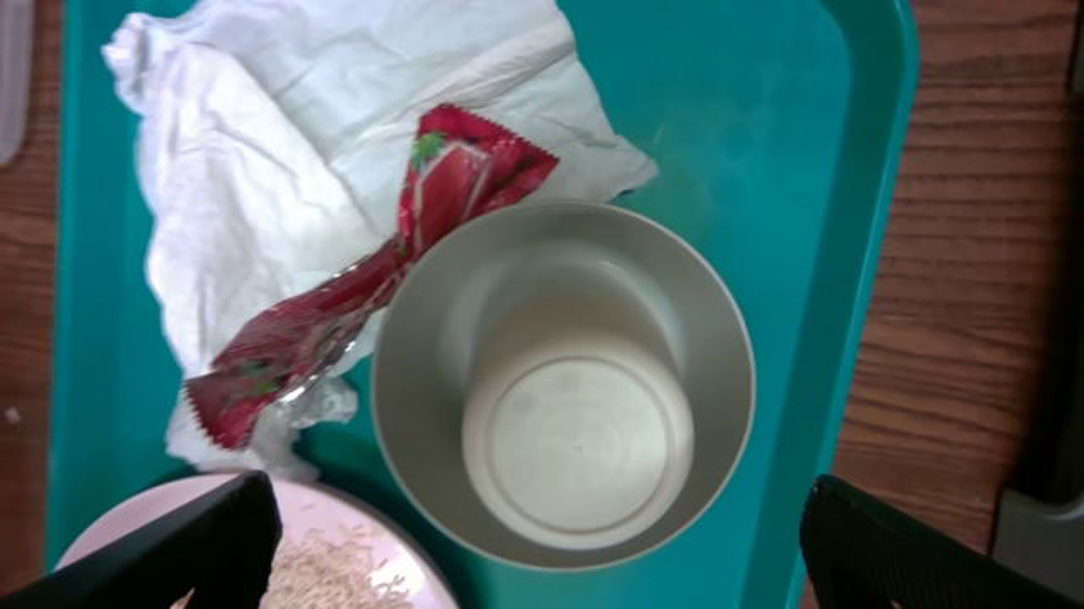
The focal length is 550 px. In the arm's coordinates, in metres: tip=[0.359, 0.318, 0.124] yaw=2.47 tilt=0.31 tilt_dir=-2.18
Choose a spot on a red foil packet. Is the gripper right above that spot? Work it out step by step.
Red foil packet: at (480, 168)
Where the gripper would land: (540, 426)
Offset right in the image ≈ -0.023 m
Offset up in the image ≈ 0.070 m
Image right, in the arm's axes = (cos(yaw), sin(yaw)) = (cos(2.47), sin(2.47)) = (-0.783, 0.622)
Image up, in the arm's axes = (-sin(yaw), cos(yaw)) = (-0.622, -0.783)
Move = offset right × image right + offset up × image up = -0.023 × (-0.783, 0.622) + 0.070 × (-0.622, -0.783) = (-0.026, -0.069) m
Goal = tip + move = (0.359, 0.318) + (-0.026, -0.069) = (0.333, 0.249) m
Distance to move = √((-0.026)² + (-0.069)²) = 0.074 m
Lined up (within 0.02 m)? 0.074 ≥ 0.02, so no
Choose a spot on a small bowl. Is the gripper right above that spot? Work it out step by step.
Small bowl: at (563, 295)
Where the gripper would land: (540, 426)
Offset right in the image ≈ 0.006 m
Offset up in the image ≈ 0.028 m
Image right, in the arm's axes = (cos(yaw), sin(yaw)) = (cos(2.47), sin(2.47)) = (-0.783, 0.622)
Image up, in the arm's axes = (-sin(yaw), cos(yaw)) = (-0.622, -0.783)
Move = offset right × image right + offset up × image up = 0.006 × (-0.783, 0.622) + 0.028 × (-0.622, -0.783) = (-0.022, -0.018) m
Goal = tip + move = (0.359, 0.318) + (-0.022, -0.018) = (0.337, 0.300) m
Distance to move = √((-0.022)² + (-0.018)²) = 0.028 m
Lined up (within 0.02 m)? 0.028 ≥ 0.02, so no
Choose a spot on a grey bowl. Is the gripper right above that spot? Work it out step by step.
Grey bowl: at (468, 271)
Where the gripper would land: (540, 426)
Offset right in the image ≈ -0.026 m
Offset up in the image ≈ 0.034 m
Image right, in the arm's axes = (cos(yaw), sin(yaw)) = (cos(2.47), sin(2.47)) = (-0.783, 0.622)
Image up, in the arm's axes = (-sin(yaw), cos(yaw)) = (-0.622, -0.783)
Move = offset right × image right + offset up × image up = -0.026 × (-0.783, 0.622) + 0.034 × (-0.622, -0.783) = (-0.001, -0.043) m
Goal = tip + move = (0.359, 0.318) + (-0.001, -0.043) = (0.358, 0.275) m
Distance to move = √((-0.001)² + (-0.043)²) = 0.043 m
Lined up (within 0.02 m)? 0.043 ≥ 0.02, so no
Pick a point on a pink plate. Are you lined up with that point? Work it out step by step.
Pink plate: at (317, 510)
Where the gripper would land: (540, 426)
Offset right in the image ≈ -0.093 m
Offset up in the image ≈ -0.068 m
Image right, in the arm's axes = (cos(yaw), sin(yaw)) = (cos(2.47), sin(2.47)) = (-0.783, 0.622)
Image up, in the arm's axes = (-sin(yaw), cos(yaw)) = (-0.622, -0.783)
Move = offset right × image right + offset up × image up = -0.093 × (-0.783, 0.622) + (-0.068) × (-0.622, -0.783) = (0.115, -0.005) m
Goal = tip + move = (0.359, 0.318) + (0.115, -0.005) = (0.474, 0.313) m
Distance to move = √(0.115² + (-0.005)²) = 0.115 m
Lined up (within 0.02 m)? 0.115 ≥ 0.02, so no
